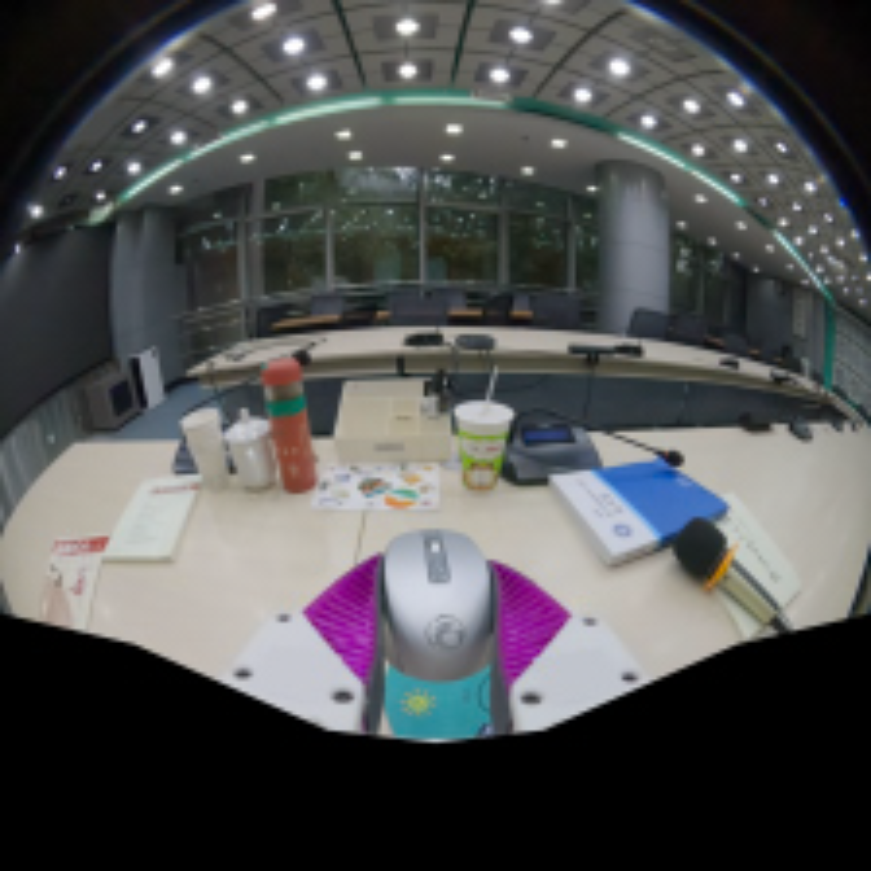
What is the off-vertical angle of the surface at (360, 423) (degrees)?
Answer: About 62 degrees
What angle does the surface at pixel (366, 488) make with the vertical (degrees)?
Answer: About 89 degrees
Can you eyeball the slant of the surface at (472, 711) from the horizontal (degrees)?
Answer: About 0 degrees
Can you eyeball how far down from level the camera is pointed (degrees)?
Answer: About 25 degrees
